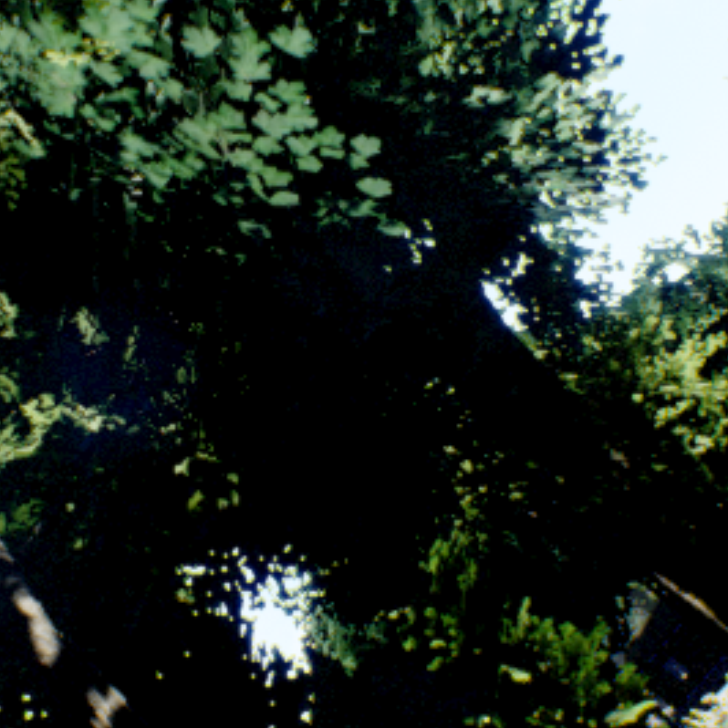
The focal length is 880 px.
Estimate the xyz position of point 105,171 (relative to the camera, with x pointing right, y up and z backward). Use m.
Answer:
(-3.65, 2.71, -11.66)

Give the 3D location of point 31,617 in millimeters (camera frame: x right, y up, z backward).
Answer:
(-3277, -2433, -8268)

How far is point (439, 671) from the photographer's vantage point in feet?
159

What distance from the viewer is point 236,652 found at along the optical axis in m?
29.0

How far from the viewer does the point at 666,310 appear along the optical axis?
206 ft

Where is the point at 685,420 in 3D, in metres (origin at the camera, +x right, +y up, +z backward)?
(5.64, -0.93, -16.89)

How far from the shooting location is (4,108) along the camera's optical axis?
12.5 meters

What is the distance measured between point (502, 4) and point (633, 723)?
40.3 metres

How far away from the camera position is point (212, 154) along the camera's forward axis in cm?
1255

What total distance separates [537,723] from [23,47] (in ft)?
144

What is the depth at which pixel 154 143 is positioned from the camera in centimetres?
1092

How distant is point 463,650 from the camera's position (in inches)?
1907

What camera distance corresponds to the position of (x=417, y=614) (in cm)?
4878

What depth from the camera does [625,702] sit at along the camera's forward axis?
47558 mm
